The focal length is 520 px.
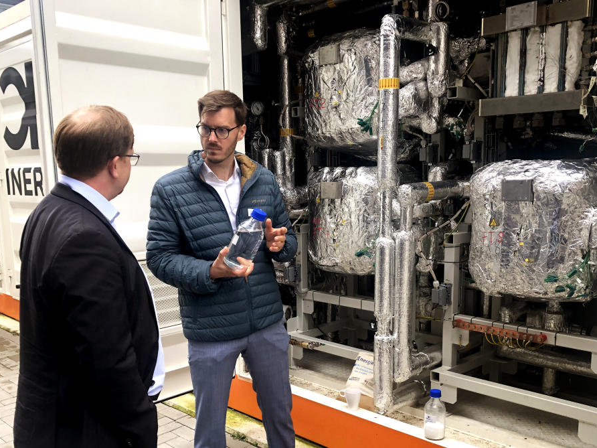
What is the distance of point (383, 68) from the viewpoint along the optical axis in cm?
237

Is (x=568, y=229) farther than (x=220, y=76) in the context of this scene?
No

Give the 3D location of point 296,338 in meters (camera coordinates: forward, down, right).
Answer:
(3.22, 0.71, -0.01)

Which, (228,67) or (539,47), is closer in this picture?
(539,47)

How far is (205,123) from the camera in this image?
6.23ft

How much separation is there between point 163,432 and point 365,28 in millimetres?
2547

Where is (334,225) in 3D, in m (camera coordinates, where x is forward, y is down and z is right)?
(2.98, 0.01, 0.21)

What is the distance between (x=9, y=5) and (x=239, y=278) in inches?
214

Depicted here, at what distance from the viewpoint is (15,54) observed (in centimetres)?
294

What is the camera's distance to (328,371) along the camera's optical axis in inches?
131

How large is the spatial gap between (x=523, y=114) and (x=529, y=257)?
0.92 m

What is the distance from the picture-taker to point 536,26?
7.65 ft

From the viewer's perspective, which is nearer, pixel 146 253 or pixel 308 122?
pixel 146 253

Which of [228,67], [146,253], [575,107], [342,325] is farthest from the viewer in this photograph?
[342,325]

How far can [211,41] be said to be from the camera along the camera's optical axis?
2851 millimetres

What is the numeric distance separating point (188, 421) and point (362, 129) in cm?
187

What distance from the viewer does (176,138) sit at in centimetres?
278

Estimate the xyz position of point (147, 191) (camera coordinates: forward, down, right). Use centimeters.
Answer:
(270, -17, -78)

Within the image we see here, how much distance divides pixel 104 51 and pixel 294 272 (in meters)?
1.66

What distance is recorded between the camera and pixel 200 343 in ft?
6.25

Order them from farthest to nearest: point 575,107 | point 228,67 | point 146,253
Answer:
1. point 228,67
2. point 575,107
3. point 146,253

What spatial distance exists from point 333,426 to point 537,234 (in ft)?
4.26

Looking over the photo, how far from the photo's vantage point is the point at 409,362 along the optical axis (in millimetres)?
2551
